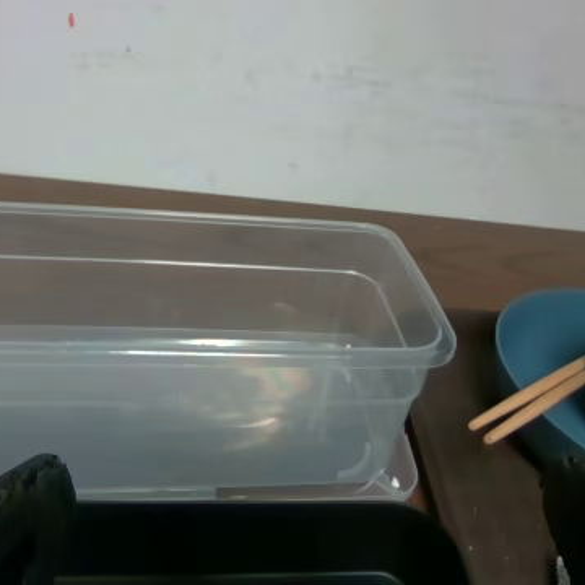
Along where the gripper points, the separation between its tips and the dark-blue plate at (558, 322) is 0.28 m.
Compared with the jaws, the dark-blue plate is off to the right.
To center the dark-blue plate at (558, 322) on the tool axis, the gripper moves 0.20 m right and 0.13 m down.
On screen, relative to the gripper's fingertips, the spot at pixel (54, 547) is lower.
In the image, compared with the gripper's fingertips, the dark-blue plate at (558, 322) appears higher.
